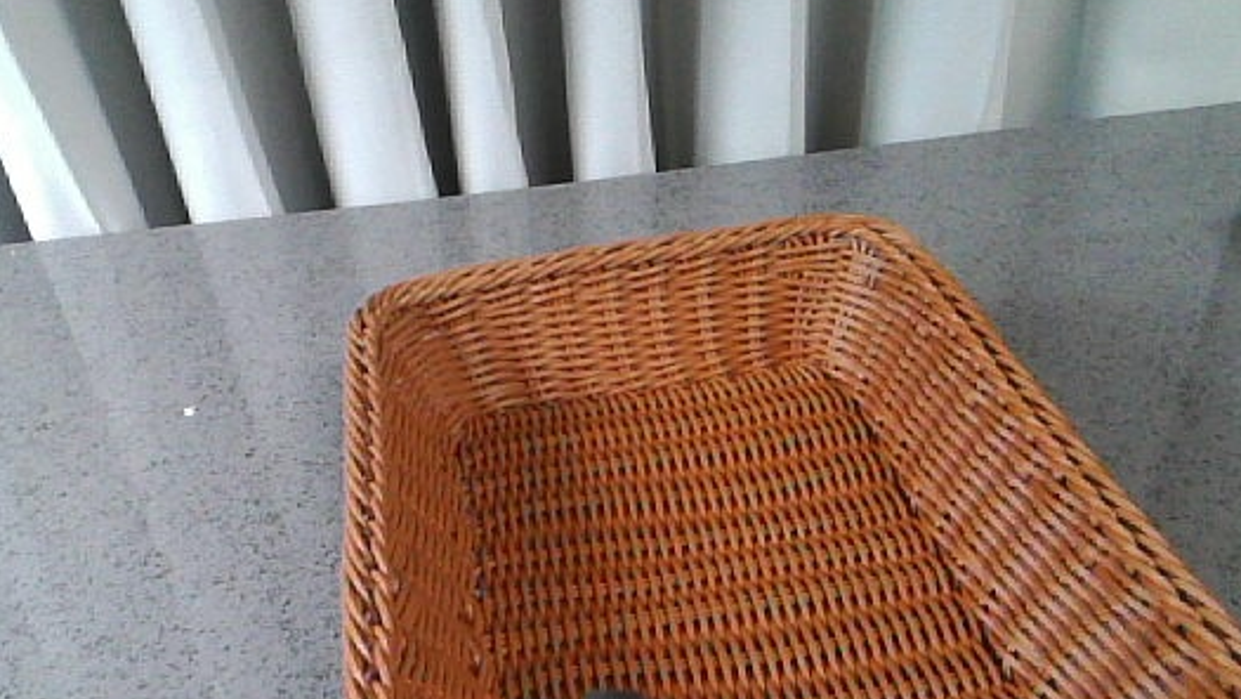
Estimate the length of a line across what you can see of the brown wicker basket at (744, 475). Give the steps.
Actual size ≈ 24.7 cm
Edges: (345, 608), (1220, 608)
Apparent size = 1220 − 345 = 875 px
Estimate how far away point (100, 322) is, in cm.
60.9
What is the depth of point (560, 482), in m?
0.47
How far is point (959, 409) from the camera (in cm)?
42.9
